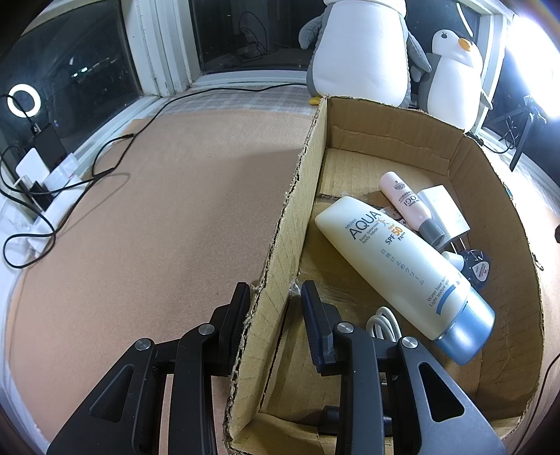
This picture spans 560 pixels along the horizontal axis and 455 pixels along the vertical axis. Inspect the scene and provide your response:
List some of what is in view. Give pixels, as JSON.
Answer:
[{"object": "cardboard box", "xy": [280, 280]}]

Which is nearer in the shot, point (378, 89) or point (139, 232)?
point (139, 232)

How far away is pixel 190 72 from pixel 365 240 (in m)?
0.535

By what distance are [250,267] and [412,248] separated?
0.349 feet

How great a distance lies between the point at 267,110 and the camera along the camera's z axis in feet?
0.966

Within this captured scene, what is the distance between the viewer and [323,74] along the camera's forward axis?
0.261 meters

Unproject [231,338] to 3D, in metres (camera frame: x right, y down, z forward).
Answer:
(-0.017, 0.040, 0.074)

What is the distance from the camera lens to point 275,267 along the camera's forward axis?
84mm

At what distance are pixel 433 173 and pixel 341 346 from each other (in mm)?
221

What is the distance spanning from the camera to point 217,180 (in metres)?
0.200

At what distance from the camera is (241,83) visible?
1.272 ft

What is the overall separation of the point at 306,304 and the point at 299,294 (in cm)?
2.8

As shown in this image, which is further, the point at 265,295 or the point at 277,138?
the point at 277,138

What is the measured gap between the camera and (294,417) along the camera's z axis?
86 millimetres

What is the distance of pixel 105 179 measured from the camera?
0.740 ft

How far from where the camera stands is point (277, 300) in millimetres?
94

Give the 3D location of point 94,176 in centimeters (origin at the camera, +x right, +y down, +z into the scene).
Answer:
(-26.8, -8.5, 22.7)

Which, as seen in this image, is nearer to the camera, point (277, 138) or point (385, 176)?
point (385, 176)
